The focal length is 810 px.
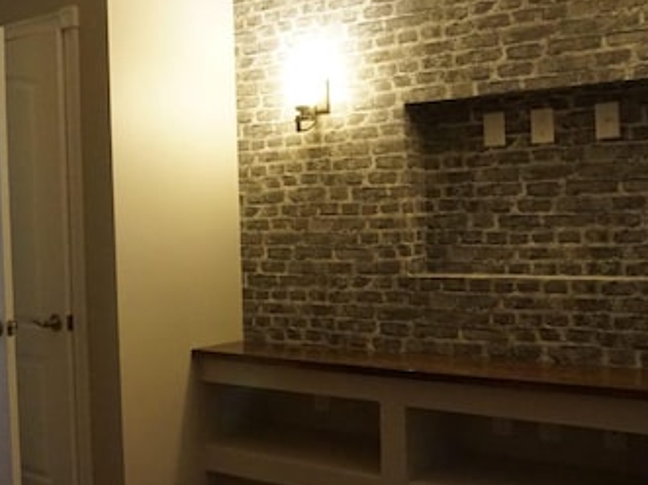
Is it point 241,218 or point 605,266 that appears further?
point 241,218

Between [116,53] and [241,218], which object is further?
[241,218]

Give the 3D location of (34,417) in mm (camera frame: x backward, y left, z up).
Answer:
(-3632, 1326, -801)

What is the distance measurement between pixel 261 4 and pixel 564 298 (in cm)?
197

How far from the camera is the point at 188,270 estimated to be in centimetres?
372

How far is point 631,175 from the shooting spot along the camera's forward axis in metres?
3.28

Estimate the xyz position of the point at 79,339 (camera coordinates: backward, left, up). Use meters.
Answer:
(-3.45, 1.06, -0.42)

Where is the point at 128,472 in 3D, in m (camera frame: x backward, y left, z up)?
(-3.39, 0.83, -0.97)

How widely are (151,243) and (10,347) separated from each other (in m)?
0.73

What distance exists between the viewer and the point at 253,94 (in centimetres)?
396

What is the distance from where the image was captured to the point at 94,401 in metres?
3.44

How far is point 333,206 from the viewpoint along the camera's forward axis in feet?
12.4

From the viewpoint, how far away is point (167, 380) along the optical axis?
360cm

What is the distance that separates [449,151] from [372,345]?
0.94 m

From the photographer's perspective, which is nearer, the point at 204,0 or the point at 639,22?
the point at 639,22

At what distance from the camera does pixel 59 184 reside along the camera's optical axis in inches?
136

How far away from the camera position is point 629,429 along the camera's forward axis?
9.15ft

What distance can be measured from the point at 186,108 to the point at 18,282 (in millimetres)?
1113

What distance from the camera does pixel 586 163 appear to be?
133 inches

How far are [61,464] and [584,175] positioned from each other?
2558 mm

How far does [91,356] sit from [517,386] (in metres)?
1.76
